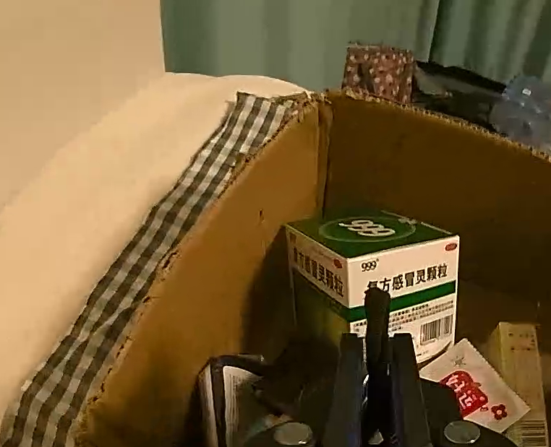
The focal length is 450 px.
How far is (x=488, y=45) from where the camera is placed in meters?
1.749

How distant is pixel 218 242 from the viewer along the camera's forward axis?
22.4 centimetres

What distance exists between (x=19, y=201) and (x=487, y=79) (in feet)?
6.611

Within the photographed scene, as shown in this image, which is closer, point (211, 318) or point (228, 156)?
point (211, 318)

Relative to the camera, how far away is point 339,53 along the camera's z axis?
1.239 meters

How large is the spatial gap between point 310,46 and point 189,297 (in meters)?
0.931

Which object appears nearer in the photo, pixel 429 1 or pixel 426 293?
pixel 426 293

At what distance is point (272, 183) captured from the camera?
262 mm

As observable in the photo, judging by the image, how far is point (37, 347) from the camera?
0.314 m

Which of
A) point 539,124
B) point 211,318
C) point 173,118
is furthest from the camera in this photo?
point 539,124

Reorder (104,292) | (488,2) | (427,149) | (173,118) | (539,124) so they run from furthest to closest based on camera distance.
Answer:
1. (488,2)
2. (539,124)
3. (173,118)
4. (104,292)
5. (427,149)

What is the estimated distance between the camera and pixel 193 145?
458 mm

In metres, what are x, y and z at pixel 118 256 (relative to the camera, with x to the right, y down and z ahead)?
(-0.138, 0.028, 0.373)

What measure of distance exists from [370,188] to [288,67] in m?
0.728

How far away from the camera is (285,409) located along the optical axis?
8.77 inches

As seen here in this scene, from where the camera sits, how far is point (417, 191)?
11.80 inches

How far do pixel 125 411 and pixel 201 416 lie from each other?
71 mm

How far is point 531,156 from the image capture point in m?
0.237

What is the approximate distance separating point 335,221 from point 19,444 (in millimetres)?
282

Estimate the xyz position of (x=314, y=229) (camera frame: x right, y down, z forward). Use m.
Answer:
(0.023, 0.003, 0.265)

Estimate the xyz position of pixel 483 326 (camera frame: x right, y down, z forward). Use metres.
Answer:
(0.158, 0.080, 0.310)

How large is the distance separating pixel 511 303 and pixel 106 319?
0.326m

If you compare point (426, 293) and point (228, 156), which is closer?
point (426, 293)
